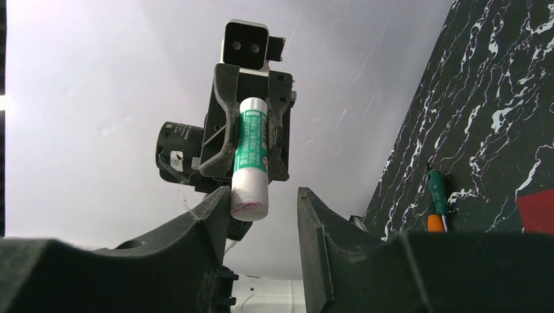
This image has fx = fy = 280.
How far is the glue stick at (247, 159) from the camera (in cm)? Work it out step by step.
Actual size ≈ 1.8 cm
Endpoints: (234, 159), (267, 159)
Size in pixels = 267 − 234 = 33 px
Depth = focal length × actual size / size in pixels = 280 × 1.8 / 33 = 15.3 cm
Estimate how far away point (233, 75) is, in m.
0.241
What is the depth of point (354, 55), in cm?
69.2
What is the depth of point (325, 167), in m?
0.783
